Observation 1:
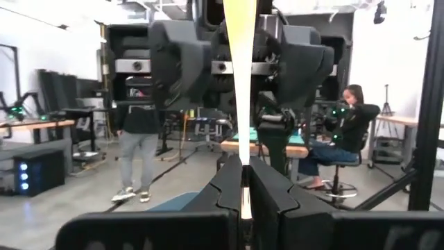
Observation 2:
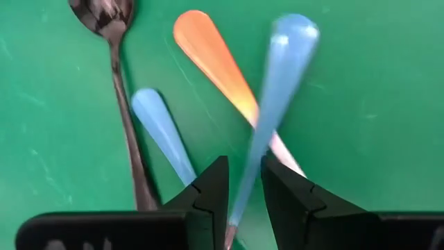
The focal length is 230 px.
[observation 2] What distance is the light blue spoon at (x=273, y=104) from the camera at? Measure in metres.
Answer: 0.11 m or so.
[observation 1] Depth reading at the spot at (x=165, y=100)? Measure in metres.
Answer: Roughly 0.16 m.
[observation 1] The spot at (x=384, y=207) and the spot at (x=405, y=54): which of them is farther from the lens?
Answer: The more distant is the spot at (x=405, y=54).
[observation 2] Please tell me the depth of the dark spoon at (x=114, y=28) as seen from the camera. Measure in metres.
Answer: Approximately 0.12 m.
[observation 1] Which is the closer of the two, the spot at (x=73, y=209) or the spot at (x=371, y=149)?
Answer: The spot at (x=73, y=209) is in front.
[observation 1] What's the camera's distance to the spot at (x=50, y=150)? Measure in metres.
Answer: Roughly 2.82 m from the viewpoint.
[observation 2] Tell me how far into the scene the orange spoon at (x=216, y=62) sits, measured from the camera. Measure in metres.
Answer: 0.12 m, roughly.
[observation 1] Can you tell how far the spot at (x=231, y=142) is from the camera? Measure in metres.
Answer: Maybe 2.09 m.
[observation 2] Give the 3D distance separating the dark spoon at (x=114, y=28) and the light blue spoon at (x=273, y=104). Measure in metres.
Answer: 0.10 m or so.
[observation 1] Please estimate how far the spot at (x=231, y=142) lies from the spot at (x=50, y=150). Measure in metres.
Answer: Best guess: 2.39 m.
